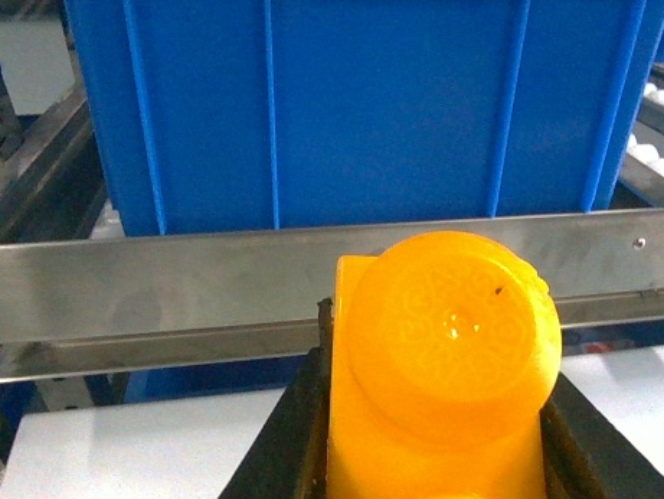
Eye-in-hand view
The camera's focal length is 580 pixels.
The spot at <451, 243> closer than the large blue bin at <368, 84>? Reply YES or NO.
YES.
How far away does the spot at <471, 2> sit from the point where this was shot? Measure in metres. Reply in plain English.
The range from the camera to the spot at <471, 2> is 0.296m.
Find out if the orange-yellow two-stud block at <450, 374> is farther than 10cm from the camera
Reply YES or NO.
NO.
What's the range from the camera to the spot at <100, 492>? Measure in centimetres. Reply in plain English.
Along the camera's viewing axis, the spot at <100, 492> is 40.9cm out.
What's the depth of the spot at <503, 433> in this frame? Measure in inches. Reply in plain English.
In this image, the depth of the spot at <503, 433> is roughly 2.8in.
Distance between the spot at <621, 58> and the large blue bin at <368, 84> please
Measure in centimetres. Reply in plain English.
The segment joining the spot at <621, 58> and the large blue bin at <368, 84> has a length of 14.8cm.
